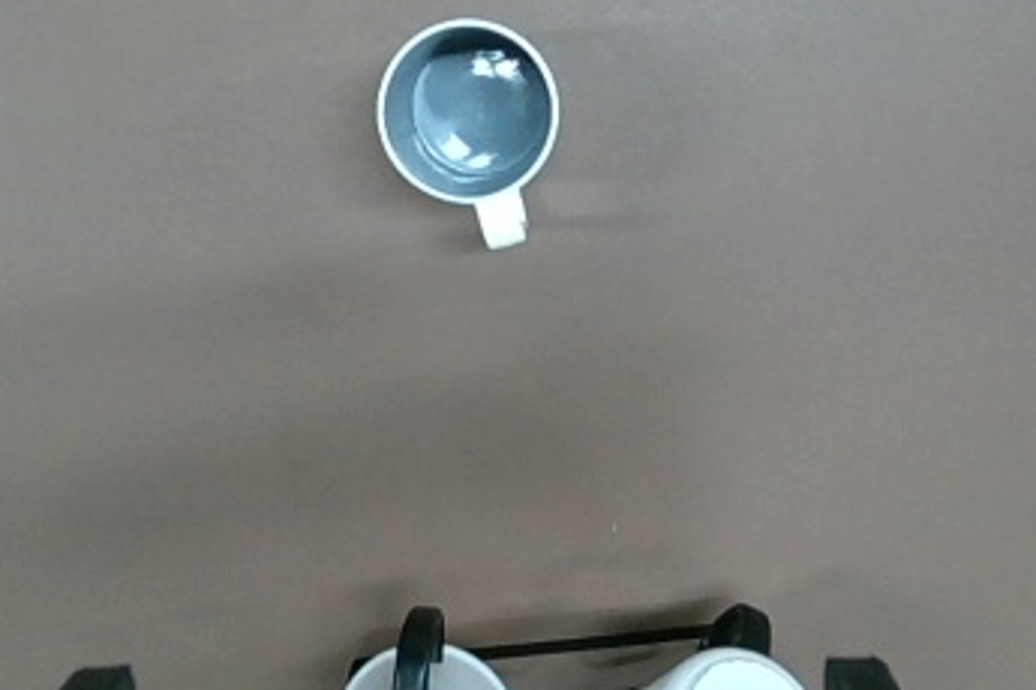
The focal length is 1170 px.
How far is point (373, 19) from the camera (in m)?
0.610
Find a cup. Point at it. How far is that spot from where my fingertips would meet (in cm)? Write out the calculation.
Where the fingertips would meet: pixel (483, 682), depth ≈ 16.4 cm
Cup: pixel (469, 97), depth ≈ 59.4 cm
Ahead = object depth − fingertip depth = 59.4 − 16.4 = 43.0 cm
Right of the fingertips ≈ -3.5 cm
Down from the fingertips ≈ -14.3 cm
Total distance = √(ahead² + right² + down²) = √(43.0² + (-3.5)² + (-14.3)²) = 45.5 cm
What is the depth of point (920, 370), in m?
0.636
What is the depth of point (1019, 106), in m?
0.613
